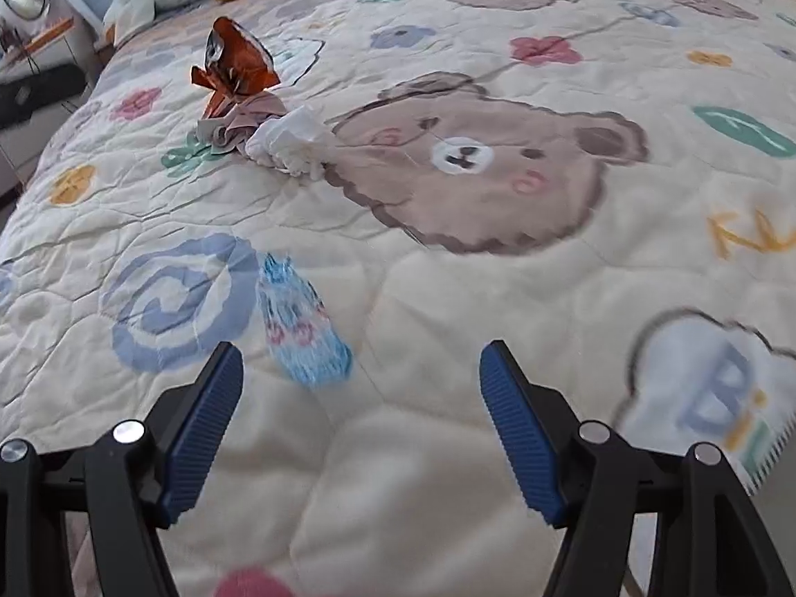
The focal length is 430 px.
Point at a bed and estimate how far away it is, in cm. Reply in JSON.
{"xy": [707, 174], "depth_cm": 21.5}
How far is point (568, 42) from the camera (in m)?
0.401
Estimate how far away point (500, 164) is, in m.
0.264
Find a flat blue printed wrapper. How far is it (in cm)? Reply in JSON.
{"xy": [302, 328], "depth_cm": 19.3}
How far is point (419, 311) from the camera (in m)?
0.199
